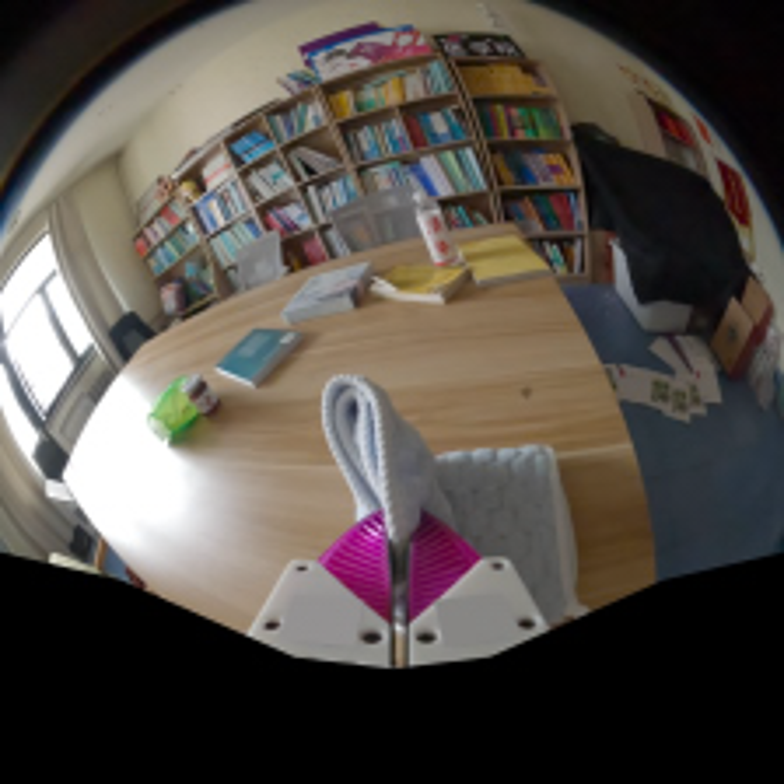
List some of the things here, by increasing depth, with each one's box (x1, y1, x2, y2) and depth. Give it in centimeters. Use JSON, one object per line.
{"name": "small brown jar", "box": [182, 374, 220, 416], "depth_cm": 56.3}
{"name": "white bottle", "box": [413, 192, 462, 266], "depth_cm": 66.6}
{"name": "yellow book", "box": [458, 234, 553, 287], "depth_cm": 66.9}
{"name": "teal book", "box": [217, 329, 301, 388], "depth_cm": 69.5}
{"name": "yellow book", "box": [371, 266, 469, 304], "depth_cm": 70.4}
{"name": "gray book", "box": [280, 262, 371, 326], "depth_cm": 73.3}
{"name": "gray chair", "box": [329, 186, 420, 252], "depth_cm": 141.6}
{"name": "wooden bookshelf", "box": [444, 56, 592, 284], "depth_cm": 149.2}
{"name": "gray chair", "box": [234, 231, 287, 290], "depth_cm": 206.7}

